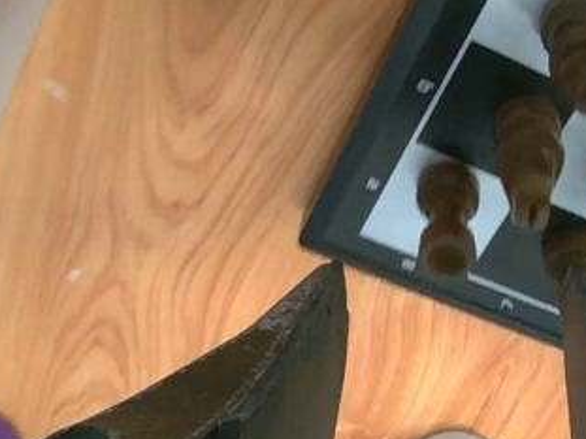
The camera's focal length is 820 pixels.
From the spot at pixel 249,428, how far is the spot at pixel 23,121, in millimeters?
184
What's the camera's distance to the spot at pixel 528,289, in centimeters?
22.6
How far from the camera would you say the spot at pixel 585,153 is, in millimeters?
198
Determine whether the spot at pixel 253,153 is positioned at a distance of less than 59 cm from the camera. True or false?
True.
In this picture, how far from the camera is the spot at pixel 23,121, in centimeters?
24.3
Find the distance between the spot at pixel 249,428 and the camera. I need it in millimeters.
80
